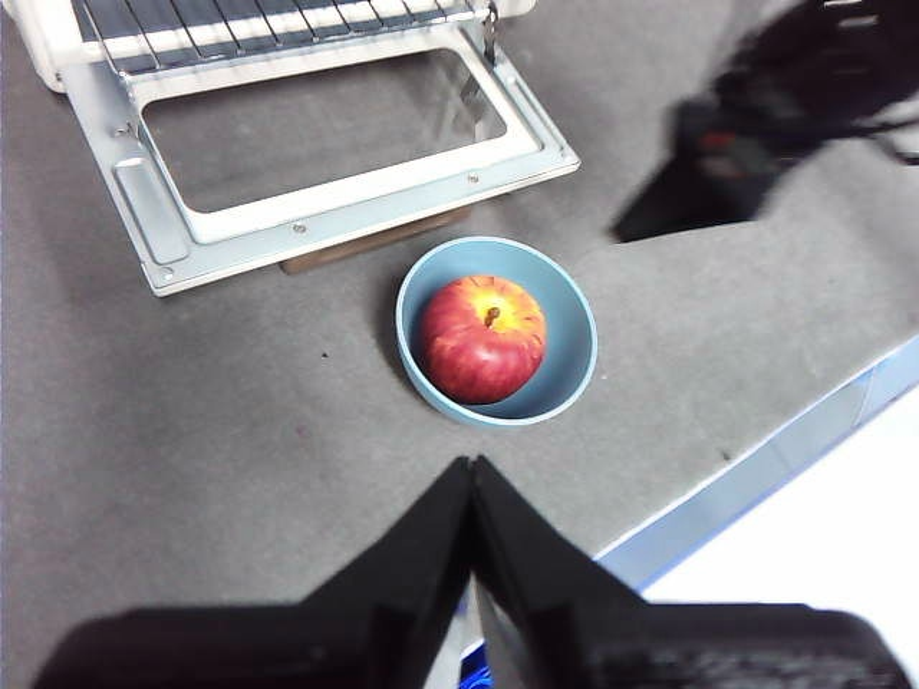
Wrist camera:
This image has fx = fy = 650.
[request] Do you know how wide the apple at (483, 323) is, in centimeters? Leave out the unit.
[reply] 6.9
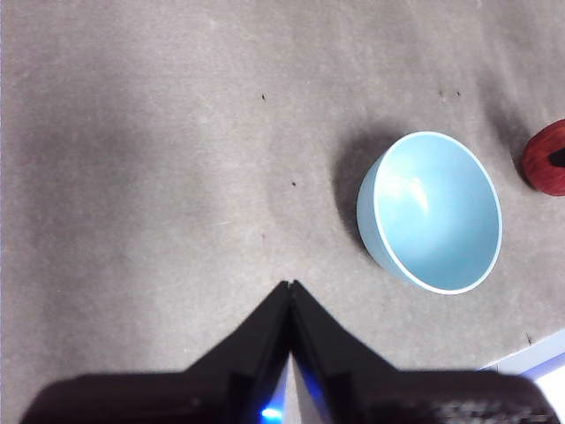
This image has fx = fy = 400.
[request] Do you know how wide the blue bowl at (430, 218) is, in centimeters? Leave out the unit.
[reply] 11.7
